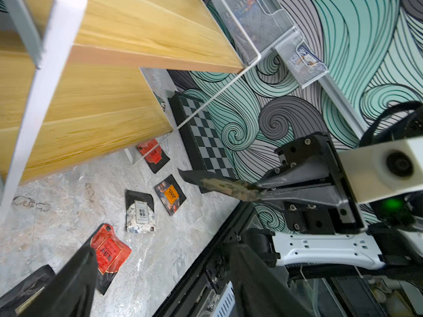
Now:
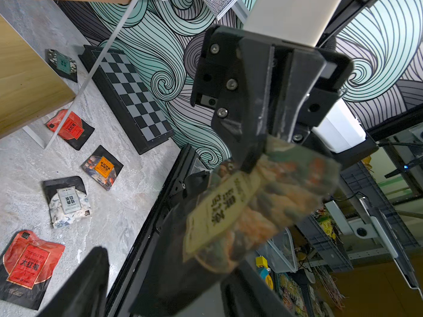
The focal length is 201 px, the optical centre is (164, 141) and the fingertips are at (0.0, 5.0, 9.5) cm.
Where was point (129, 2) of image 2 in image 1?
[238, 73]
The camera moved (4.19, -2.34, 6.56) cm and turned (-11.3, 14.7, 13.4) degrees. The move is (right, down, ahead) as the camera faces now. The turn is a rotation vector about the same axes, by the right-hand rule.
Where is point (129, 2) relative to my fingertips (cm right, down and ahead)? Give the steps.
Match in image 1: (238, 73)
Lens distortion: small
Corrected for the turn = (238, 73) rotated by (11.3, -14.7, -13.4) degrees = (165, 20)
Parallax in x = 165 - 129 = 36 px
Pixels from centre = 165 - 164 = 1 px
Depth = (focal length * move right - pixels from centre * move ahead) / parallax = (201 * 4.19 - 1 * 6.56) / 36 = (842.19 - 6.56) / 36 = 835.63 / 36 = 23.2 cm
Right of the camera ~ -4.0 cm
Down from the camera ~ -15.0 cm
Offset = (right, down, depth) - fingertips = (-4.0, -15.0, 23.2) - (0.0, 5.0, 9.5) = (-4.0, -20.0, 13.7) cm
Would the fingertips close on that exact spot? no
